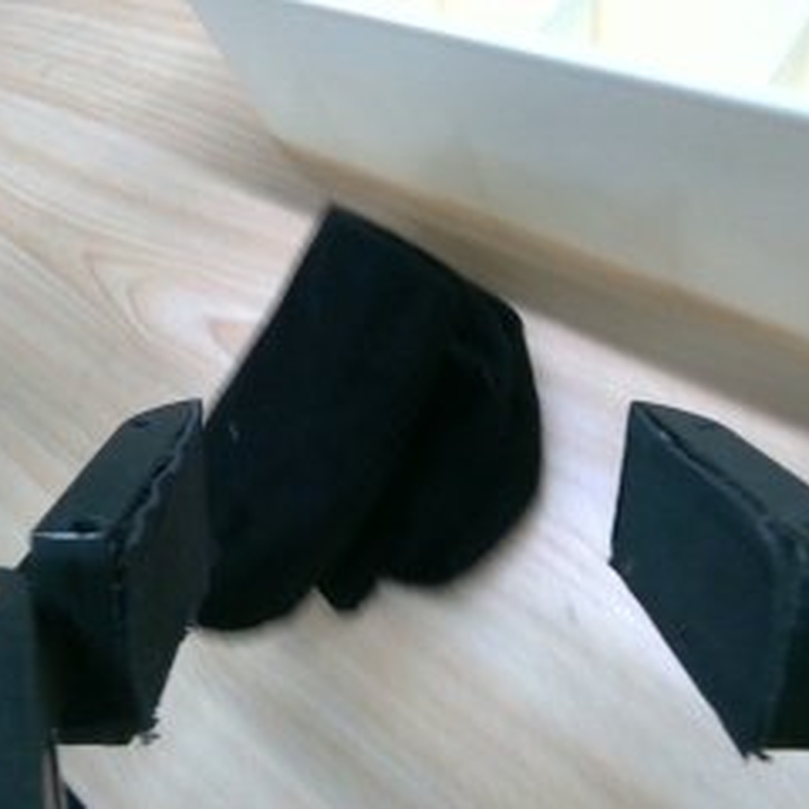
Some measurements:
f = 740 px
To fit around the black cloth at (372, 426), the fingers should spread 8.5 centimeters.
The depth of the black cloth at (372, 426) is 19.0 centimeters.
